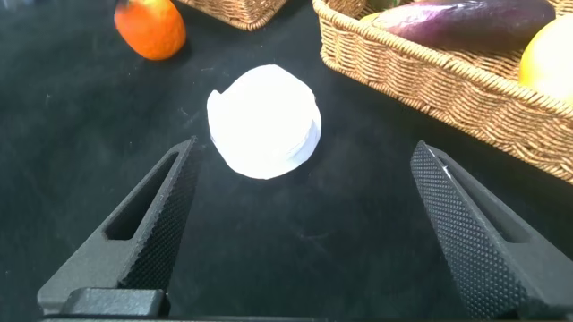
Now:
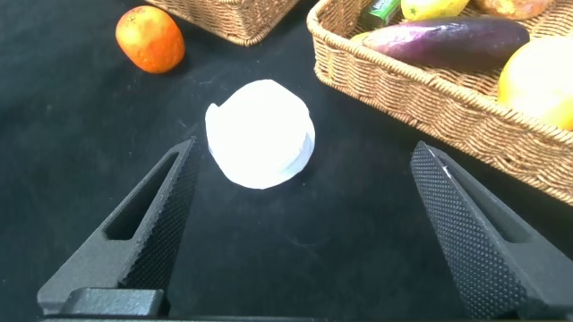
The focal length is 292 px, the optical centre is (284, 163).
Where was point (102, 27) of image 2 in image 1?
[102, 12]
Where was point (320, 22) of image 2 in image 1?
[326, 2]
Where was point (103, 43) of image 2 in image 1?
[102, 29]
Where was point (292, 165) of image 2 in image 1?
[297, 153]
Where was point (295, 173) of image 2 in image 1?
[300, 162]
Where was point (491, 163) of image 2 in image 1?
[510, 151]
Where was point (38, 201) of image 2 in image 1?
[39, 192]
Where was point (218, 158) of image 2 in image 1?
[219, 147]
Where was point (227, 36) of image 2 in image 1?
[230, 20]
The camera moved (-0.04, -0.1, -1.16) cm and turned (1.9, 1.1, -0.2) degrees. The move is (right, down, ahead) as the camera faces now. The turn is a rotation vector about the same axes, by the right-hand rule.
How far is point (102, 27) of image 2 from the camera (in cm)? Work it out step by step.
Match in image 1: (102, 12)
Lens distortion: small
With the camera's turn undone = (102, 12) rotated by (-1.9, -1.1, 0.2) degrees = (98, 22)
Disparity in y = 22 - 27 = -5 px, too small to triangulate
Depth by eye: about 46.5 cm
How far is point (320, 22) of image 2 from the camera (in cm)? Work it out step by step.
Match in image 1: (326, 2)
Lens distortion: small
With the camera's turn undone = (326, 2) rotated by (-1.9, -1.1, 0.2) degrees = (320, 15)
Disparity in y = 15 - 22 = -7 px, too small to triangulate
Depth by eye: about 28.2 cm
